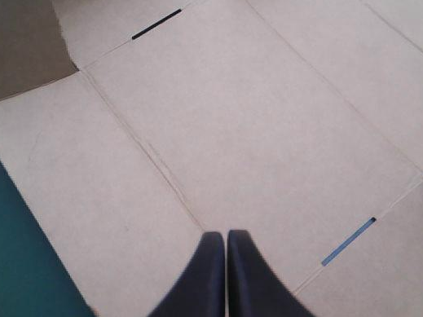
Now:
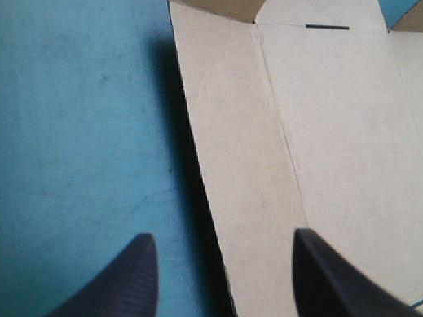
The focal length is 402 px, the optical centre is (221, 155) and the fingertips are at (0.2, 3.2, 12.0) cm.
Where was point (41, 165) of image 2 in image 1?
out of view
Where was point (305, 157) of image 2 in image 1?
[172, 156]
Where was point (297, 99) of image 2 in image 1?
[146, 108]
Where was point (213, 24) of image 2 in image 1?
[29, 100]
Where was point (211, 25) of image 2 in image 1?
[27, 102]
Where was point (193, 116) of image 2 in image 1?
[26, 192]
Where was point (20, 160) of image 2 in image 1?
out of view
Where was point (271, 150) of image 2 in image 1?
[127, 170]
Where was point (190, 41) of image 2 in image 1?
[5, 130]
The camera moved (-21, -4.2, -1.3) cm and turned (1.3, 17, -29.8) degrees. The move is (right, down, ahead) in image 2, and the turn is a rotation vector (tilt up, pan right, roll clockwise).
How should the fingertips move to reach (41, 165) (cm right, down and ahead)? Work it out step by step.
Same point in image 1: out of view, so can't triangulate
Depth ≈ 23.7 cm
Right of the camera = (x − centre x) × depth ÷ focal length = (41 − 221) × 23.7 ÷ 402 = -10.6 cm
Down from the camera = (y − centre y) × depth ÷ focal length = (165 − 155) × 23.7 ÷ 402 = 0.6 cm
From the fingertips = (right, down, depth) − fingertips = (-10.6, 0.6, 23.7) − (0.2, 3.2, 12.0) = (-10.8, -2.6, 11.7) cm
Between the fingers? no
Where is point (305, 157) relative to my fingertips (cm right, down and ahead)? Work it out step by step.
Same point in image 1: (172, 156)
Lens distortion: small
Corrected for the turn = (172, 156) rotated by (-1.3, -17, 29.8) degrees = (53, 106)
Disparity in x = 53 − 305 = -252 px
Pixels from centre = 53 − 221 = -168 px
Depth = (focal length × move right − pixels from centre × move ahead) ÷ disparity = (402 × (-21) − (-168) × (-1.3)) ÷ (-252) = (-8442 − 218.4) ÷ (-252) = -8660.4 ÷ (-252) = 34.4 cm
Right of the camera = (x − centre x) × depth ÷ focal length = (305 − 221) × 34.4 ÷ 402 = 7.2 cm
Down from the camera = (y − centre y) × depth ÷ focal length = (157 − 155) × 34.4 ÷ 402 = 0.2 cm
From the fingertips = (right, down, depth) − fingertips = (7.2, 0.2, 34.4) − (0.2, 3.2, 12.0) = (7.0, -3.0, 22.4) cm
Between the fingers? no
